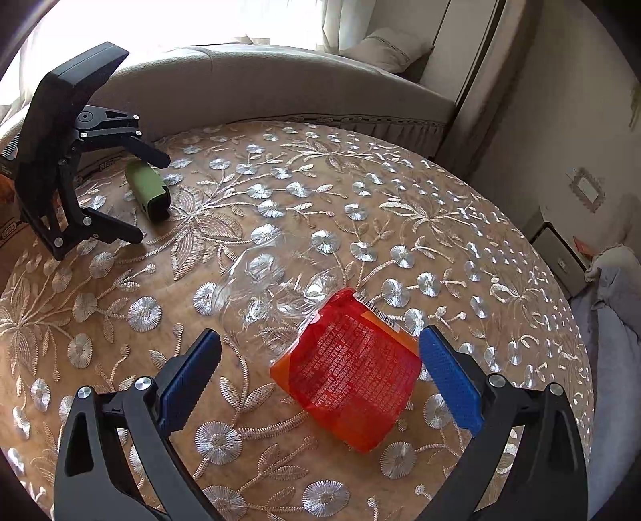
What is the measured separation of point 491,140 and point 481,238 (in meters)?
1.451

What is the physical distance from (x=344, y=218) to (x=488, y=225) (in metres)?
0.248

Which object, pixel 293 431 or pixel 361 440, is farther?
pixel 293 431

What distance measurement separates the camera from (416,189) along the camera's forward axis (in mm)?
302

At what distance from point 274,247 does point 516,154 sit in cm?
168.2

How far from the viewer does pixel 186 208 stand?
0.609 feet

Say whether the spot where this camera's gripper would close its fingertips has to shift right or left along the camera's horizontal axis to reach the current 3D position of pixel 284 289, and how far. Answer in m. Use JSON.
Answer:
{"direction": "left", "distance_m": 0.024}

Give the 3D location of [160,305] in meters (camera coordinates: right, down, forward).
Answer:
(-0.100, 0.027, 0.130)

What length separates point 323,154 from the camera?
297mm

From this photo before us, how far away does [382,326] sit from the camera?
114 mm

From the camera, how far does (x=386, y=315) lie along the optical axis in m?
0.166

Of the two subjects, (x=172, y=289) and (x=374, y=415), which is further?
(x=172, y=289)

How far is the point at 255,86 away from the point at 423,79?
1.153 metres

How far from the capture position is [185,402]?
6.8 cm

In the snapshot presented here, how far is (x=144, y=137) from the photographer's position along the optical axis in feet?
0.786

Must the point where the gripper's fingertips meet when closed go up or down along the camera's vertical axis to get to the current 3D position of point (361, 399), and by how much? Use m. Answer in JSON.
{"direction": "down", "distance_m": 0.019}

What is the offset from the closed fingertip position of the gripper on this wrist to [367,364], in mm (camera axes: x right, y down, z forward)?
(19, 6, -33)

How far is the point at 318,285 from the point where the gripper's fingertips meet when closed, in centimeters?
4.5

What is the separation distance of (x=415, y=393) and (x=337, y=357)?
78 millimetres

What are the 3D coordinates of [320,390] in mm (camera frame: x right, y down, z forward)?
(0, 51, 90)

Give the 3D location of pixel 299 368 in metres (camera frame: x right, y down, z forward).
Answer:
(-0.008, 0.042, 0.093)

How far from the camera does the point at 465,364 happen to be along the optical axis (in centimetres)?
7.5

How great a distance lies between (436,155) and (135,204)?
132.9 centimetres

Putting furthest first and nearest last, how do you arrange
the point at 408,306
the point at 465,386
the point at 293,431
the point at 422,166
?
the point at 422,166, the point at 408,306, the point at 293,431, the point at 465,386

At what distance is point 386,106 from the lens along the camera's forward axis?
58.7cm

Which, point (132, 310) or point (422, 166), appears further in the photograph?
point (422, 166)

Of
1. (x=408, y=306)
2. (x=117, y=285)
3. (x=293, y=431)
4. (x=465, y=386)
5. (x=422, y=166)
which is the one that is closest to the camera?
(x=465, y=386)
